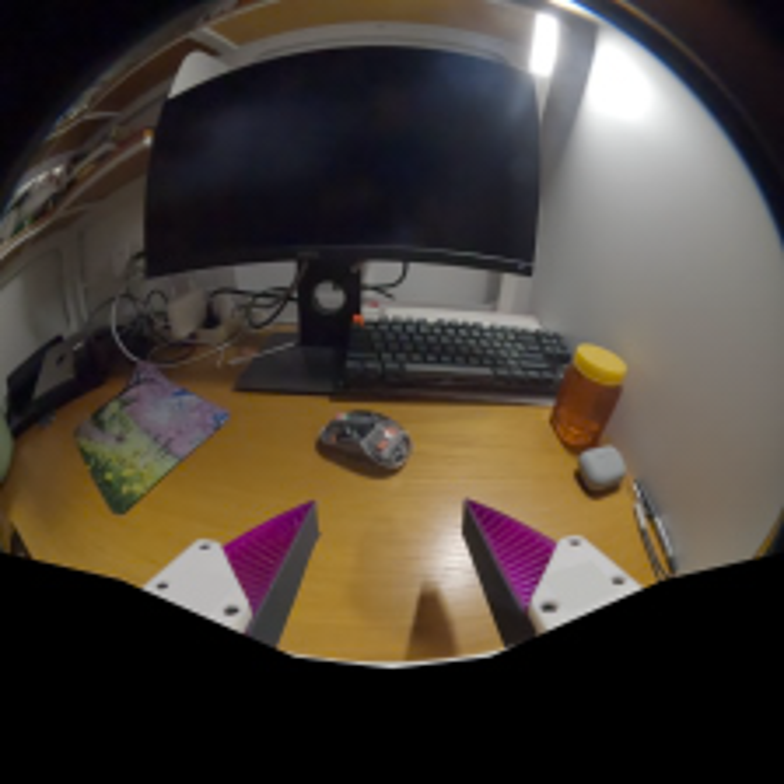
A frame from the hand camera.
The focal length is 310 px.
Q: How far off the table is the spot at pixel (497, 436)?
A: about 0.0 centimeters
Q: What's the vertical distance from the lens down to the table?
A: about 24.0 centimeters
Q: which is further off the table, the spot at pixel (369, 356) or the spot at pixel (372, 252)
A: the spot at pixel (372, 252)
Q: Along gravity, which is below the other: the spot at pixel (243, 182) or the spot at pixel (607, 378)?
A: the spot at pixel (607, 378)
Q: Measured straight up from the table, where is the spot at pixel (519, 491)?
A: about 0.0 centimeters
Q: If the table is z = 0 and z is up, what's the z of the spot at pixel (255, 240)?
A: about 20.9 centimeters
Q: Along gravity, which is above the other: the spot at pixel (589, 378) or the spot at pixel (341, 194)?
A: the spot at pixel (341, 194)
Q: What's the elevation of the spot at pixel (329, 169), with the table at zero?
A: about 29.3 centimeters
